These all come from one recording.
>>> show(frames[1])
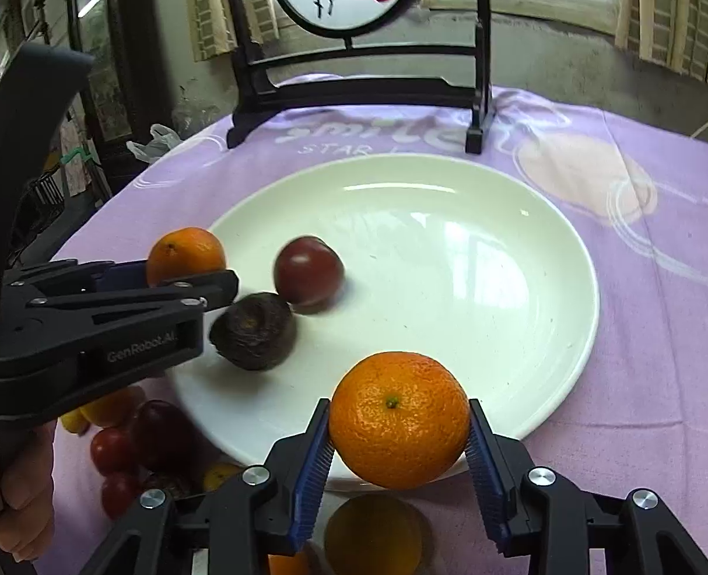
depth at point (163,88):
125.3 centimetres
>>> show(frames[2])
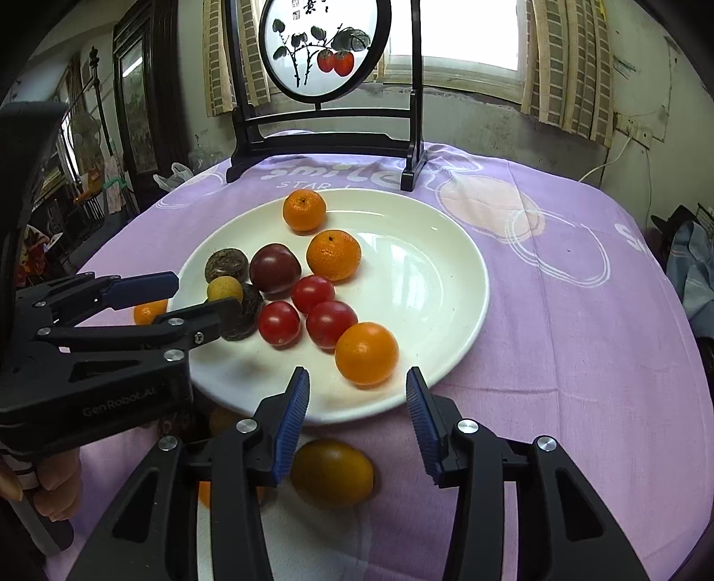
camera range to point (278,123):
101.4 centimetres
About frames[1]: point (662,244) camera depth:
20.8 centimetres
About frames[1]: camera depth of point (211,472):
13.9 centimetres
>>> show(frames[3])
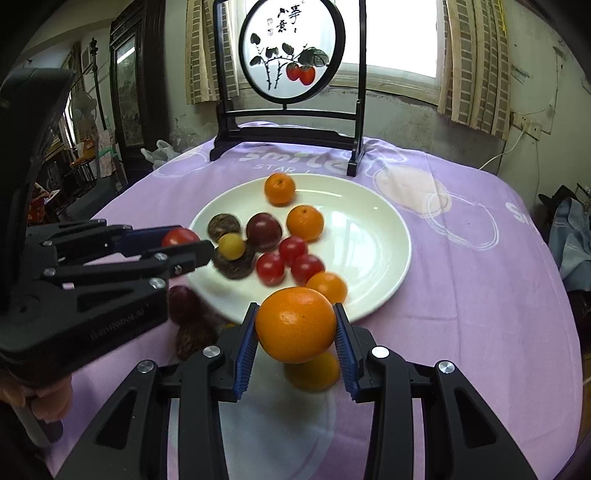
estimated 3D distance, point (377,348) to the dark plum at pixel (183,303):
17.1 centimetres
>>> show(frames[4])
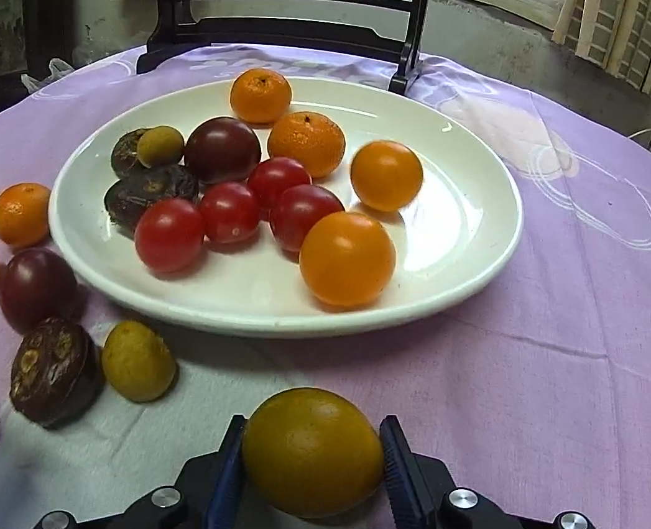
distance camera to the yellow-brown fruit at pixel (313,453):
8.6 centimetres
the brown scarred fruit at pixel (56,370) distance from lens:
10.4 centimetres
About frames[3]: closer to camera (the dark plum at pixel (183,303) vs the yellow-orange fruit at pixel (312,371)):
the yellow-orange fruit
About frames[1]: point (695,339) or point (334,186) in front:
point (695,339)
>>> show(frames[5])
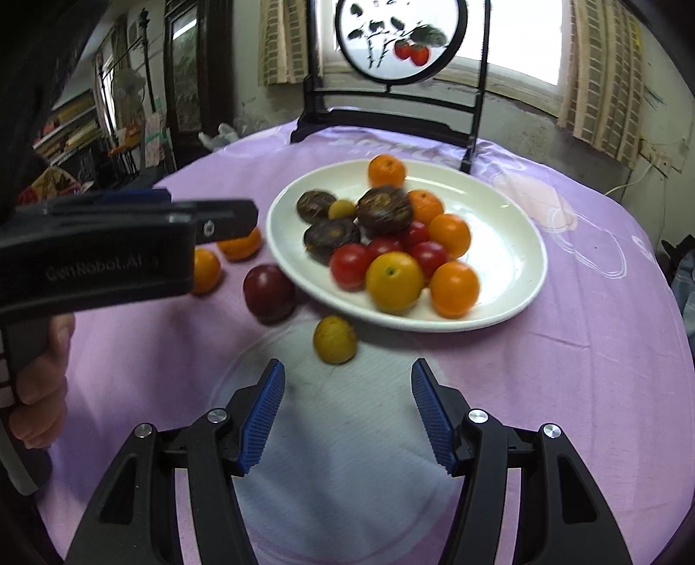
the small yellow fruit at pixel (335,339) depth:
15.4 centimetres
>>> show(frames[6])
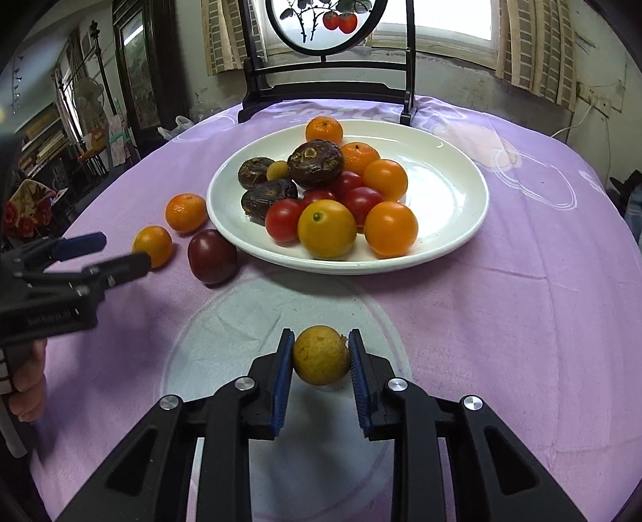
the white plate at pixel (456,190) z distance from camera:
21.2 centimetres
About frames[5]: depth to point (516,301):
15.9 centimetres
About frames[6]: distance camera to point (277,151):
28.6 centimetres
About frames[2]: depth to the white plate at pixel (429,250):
24.2 centimetres
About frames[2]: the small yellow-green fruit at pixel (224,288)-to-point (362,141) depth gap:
24.1 centimetres
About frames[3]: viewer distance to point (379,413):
5.0 centimetres
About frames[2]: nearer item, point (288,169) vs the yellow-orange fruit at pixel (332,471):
the yellow-orange fruit at pixel (332,471)
